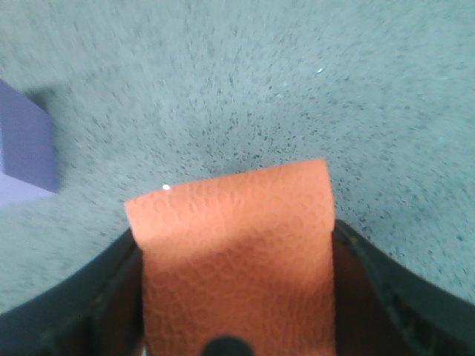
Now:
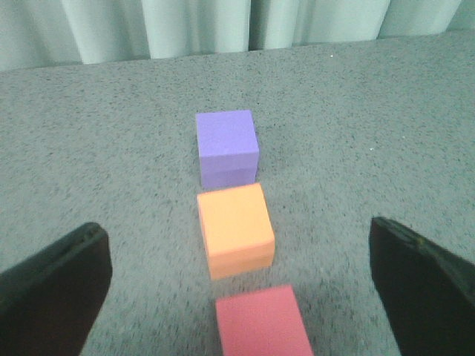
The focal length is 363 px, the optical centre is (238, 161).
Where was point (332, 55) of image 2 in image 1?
out of view
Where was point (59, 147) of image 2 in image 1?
out of view
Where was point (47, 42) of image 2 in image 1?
out of view
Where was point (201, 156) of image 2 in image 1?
out of view
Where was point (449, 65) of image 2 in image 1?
out of view
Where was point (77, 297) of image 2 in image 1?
on the gripper
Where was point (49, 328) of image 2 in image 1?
on the gripper
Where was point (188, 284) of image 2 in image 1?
out of view
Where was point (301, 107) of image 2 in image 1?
[153, 30]
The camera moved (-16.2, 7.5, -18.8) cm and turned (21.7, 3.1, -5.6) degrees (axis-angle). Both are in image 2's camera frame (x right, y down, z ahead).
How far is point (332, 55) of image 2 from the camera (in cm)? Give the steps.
Match in image 1: out of view, so can't triangulate
Depth by eye: about 55.8 cm
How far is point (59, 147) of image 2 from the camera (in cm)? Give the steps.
Match in image 1: out of view, so can't triangulate
Depth by eye: about 43.4 cm
